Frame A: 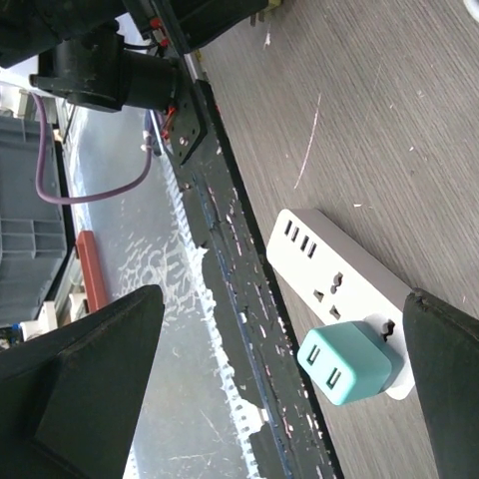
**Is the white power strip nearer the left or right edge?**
right

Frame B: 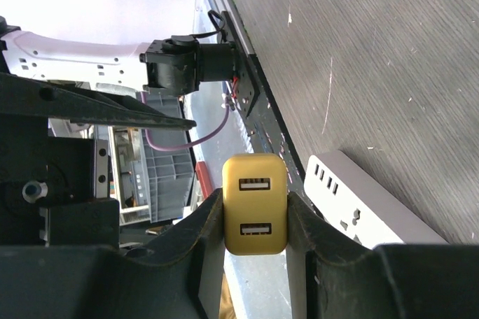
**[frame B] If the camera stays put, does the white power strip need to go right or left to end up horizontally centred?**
left

